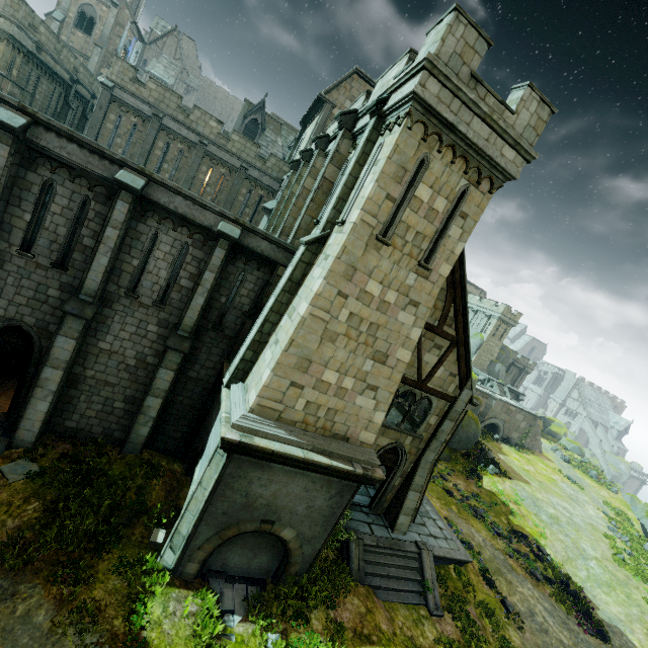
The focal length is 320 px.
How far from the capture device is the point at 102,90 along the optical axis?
21.5 meters

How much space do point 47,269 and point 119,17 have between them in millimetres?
45135

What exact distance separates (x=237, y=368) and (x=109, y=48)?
4857 centimetres

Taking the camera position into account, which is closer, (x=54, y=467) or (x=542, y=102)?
(x=542, y=102)

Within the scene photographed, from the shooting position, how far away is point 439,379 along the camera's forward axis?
45.8ft

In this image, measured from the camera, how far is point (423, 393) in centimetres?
1394

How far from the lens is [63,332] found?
10.7 m

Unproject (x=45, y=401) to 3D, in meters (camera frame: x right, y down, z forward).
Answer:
(-9.42, 2.61, 10.94)

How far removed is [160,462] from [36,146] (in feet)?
36.9

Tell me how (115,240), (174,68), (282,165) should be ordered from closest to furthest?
(115,240), (282,165), (174,68)

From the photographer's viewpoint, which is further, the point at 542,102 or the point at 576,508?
the point at 576,508

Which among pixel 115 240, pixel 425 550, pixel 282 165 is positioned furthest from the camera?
pixel 282 165

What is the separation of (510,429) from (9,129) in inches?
2001

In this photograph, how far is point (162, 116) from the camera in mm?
22422

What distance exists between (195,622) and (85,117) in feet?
127

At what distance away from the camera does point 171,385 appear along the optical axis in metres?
12.1

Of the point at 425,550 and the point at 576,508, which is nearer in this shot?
the point at 425,550

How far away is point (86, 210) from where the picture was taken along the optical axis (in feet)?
34.7

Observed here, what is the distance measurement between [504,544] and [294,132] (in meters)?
54.0

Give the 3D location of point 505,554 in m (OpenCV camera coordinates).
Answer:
(10.96, 13.89, 19.53)

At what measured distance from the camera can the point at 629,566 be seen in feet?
76.1

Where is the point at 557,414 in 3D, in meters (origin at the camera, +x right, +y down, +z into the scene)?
(56.59, 21.97, 78.56)

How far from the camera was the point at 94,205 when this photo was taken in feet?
34.8
